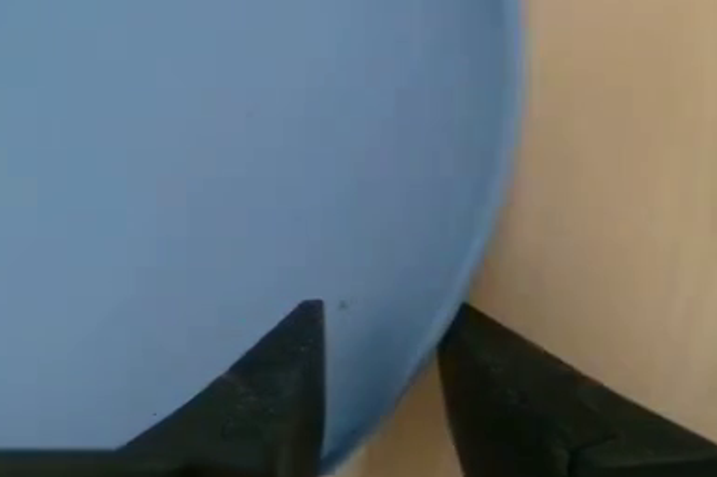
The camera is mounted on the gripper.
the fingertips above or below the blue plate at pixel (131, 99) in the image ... below
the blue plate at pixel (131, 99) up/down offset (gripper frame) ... up 0.030 m
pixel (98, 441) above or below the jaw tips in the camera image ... below
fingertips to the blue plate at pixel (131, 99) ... 0.089 m
